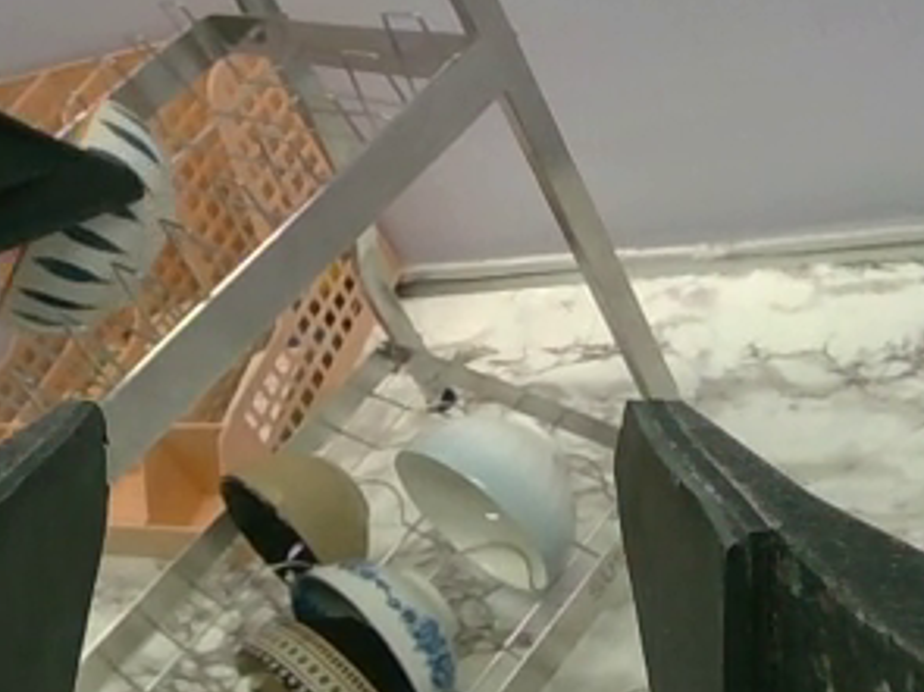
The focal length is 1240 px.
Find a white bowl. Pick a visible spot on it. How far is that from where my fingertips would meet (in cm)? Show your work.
Where the fingertips would meet: at (363, 420), depth ≈ 14.9 cm
White bowl: at (487, 480), depth ≈ 68.8 cm
Forward = object depth - fingertip depth = 68.8 - 14.9 = 53.9 cm
Right of the fingertips ≈ 4.4 cm
Down from the fingertips ≈ 10.0 cm
Total distance = √(forward² + right² + down²) = √(53.9² + 4.4² + 10.0²) = 55.0 cm
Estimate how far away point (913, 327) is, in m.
0.814
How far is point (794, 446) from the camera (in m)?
0.787
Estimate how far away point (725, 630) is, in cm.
10.0
